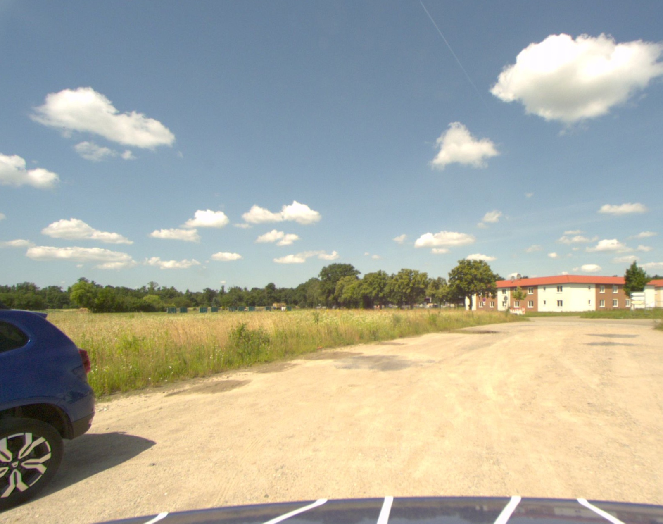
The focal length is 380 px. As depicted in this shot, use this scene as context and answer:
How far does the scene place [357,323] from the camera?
19.5m

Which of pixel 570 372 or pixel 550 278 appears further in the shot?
pixel 550 278

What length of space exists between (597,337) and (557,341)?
2.66m

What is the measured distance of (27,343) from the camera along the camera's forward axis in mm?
3657

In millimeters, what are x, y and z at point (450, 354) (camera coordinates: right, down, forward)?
(4097, 3107, 12031)

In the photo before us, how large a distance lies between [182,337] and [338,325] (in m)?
7.60

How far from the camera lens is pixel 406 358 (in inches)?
460

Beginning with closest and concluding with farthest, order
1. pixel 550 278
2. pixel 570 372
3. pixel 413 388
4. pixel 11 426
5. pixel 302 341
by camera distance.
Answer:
pixel 11 426 < pixel 413 388 < pixel 570 372 < pixel 302 341 < pixel 550 278

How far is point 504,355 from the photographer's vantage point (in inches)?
445

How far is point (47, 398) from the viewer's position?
353 centimetres

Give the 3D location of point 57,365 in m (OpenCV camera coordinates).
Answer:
(-2.44, 0.97, 3.77)

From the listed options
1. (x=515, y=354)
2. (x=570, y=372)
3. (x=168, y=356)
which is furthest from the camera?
(x=515, y=354)

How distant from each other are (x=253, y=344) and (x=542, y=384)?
8.27 meters

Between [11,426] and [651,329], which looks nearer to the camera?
[11,426]

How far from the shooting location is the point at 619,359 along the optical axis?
30.5ft

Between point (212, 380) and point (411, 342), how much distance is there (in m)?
9.63

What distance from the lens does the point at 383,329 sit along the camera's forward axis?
58.4ft

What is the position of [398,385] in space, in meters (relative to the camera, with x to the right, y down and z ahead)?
(1.45, 2.63, 7.65)

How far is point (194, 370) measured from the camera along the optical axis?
364 inches

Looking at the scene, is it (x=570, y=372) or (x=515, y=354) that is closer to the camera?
(x=570, y=372)

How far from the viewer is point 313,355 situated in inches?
496

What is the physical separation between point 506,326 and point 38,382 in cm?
2799

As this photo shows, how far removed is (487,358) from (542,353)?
7.14ft
